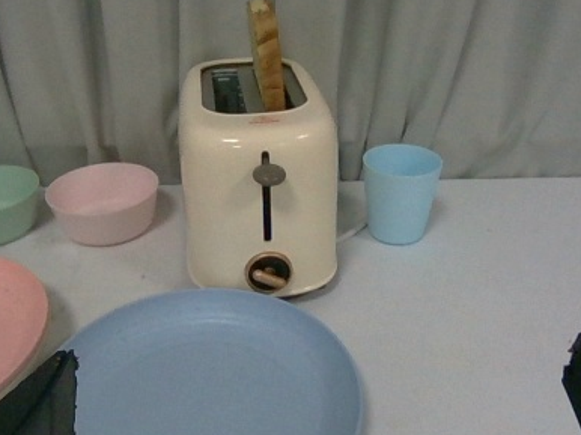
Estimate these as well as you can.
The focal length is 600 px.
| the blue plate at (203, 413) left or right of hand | left |
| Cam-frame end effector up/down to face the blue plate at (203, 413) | down |
